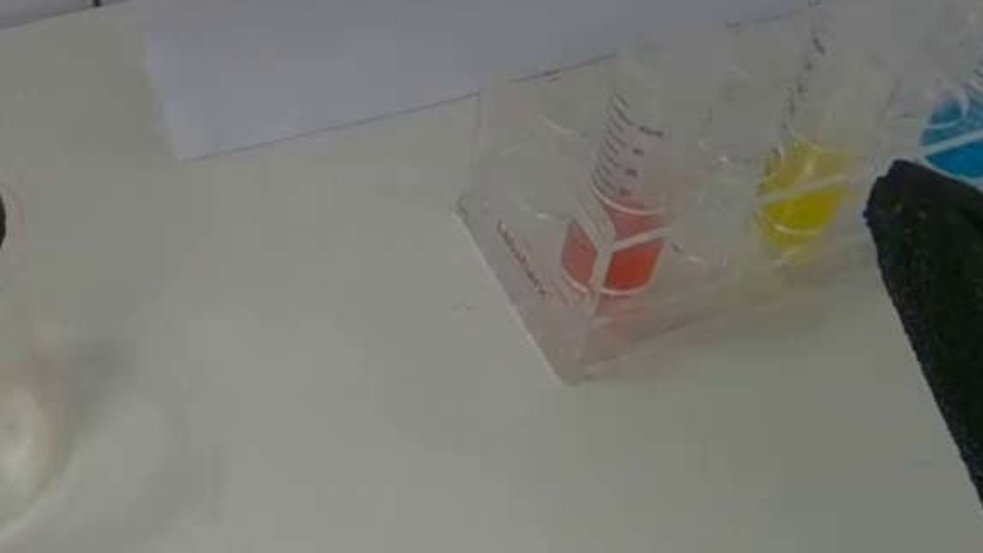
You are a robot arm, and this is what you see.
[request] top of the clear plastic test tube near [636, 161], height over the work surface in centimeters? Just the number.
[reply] 8.0
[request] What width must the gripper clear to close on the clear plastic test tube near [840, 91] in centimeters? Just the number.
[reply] 2.9
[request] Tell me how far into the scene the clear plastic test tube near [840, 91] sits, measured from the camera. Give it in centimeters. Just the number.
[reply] 34.4
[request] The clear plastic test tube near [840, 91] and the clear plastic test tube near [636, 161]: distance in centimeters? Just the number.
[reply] 6.7
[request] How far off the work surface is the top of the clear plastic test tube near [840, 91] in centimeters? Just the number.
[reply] 11.1
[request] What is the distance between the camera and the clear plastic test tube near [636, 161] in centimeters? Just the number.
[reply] 34.8
